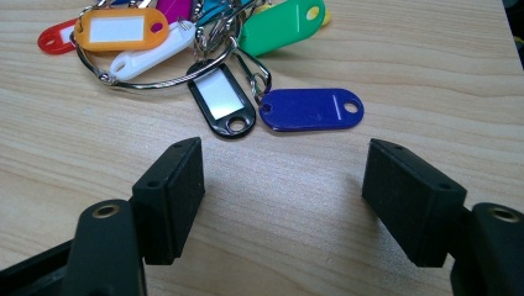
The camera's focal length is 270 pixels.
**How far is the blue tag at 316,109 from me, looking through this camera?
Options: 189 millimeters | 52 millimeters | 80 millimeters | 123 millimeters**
123 millimeters

